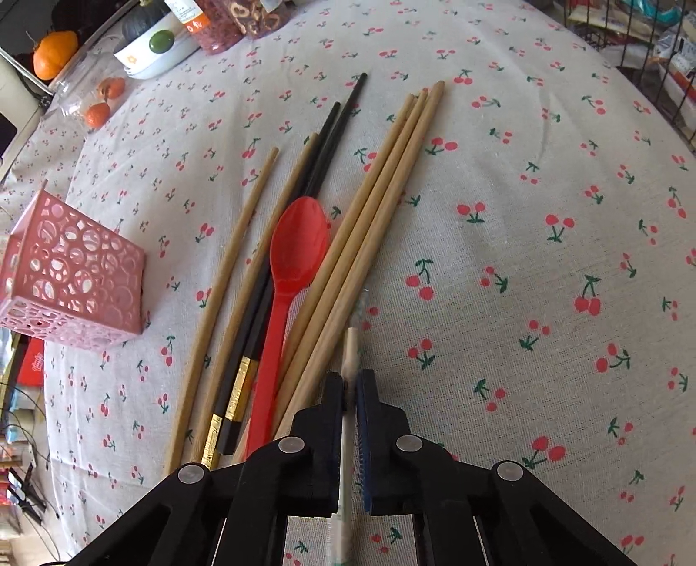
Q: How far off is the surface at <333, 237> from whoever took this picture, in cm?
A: 15.7
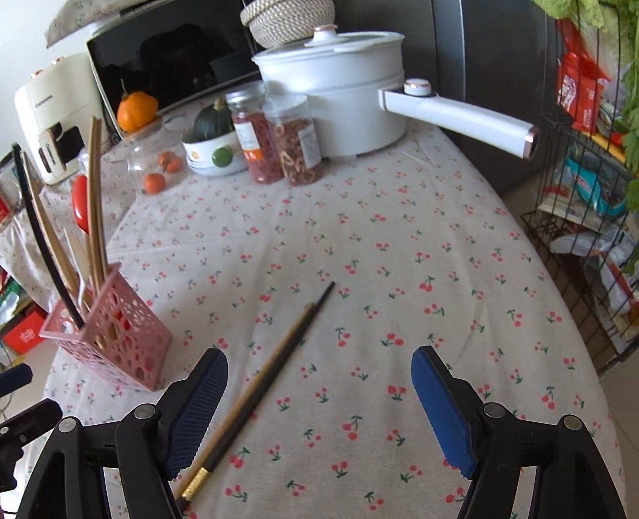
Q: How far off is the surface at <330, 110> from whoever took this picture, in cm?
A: 35.4
